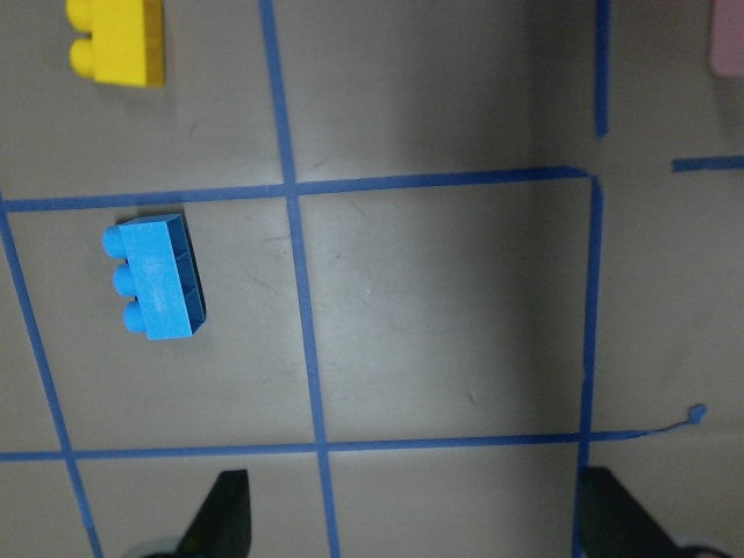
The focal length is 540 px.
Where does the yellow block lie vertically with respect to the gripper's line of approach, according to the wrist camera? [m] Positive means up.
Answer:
0.191
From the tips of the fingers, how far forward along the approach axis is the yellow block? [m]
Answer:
0.233
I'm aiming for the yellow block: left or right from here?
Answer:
left
